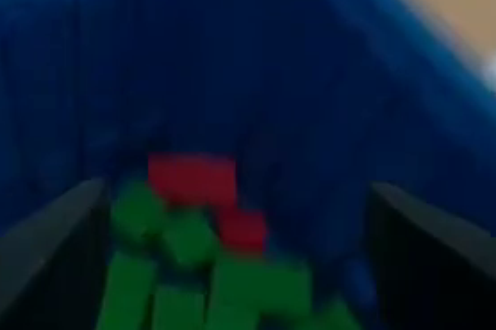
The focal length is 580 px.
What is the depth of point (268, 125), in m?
0.348
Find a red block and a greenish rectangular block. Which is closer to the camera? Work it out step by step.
Red block: pixel (190, 179), depth ≈ 38.7 cm
Greenish rectangular block: pixel (266, 286), depth ≈ 34.6 cm
Compare the depths: 34.6 < 38.7
Closer to the camera: greenish rectangular block
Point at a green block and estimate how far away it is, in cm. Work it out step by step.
Position in the image: (179, 304)
Opposite edges: (152, 315), (204, 315)
Size in the image = 204 − 152 = 52 px
Real size ≈ 3.0 cm
Distance = focal length × real size / size in the image = 580 × 3.0 / 52 = 33.5 cm
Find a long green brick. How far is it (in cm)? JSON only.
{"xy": [131, 277], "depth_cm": 35.2}
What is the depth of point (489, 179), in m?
0.220
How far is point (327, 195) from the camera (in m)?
0.322
